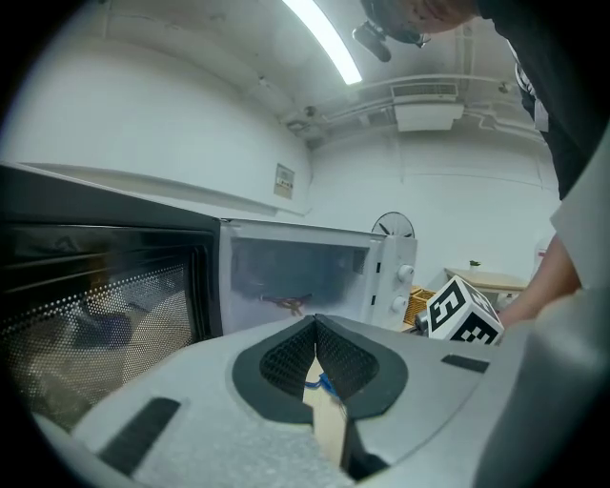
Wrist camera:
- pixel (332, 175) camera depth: 2.4 m.
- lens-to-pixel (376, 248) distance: 0.3 m.
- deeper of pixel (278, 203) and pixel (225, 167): Pixel (278, 203).
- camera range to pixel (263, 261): 0.5 m.
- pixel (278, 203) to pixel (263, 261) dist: 1.9 m.
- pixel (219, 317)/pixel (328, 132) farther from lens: Pixel (328, 132).
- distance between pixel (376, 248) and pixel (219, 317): 0.3 m.
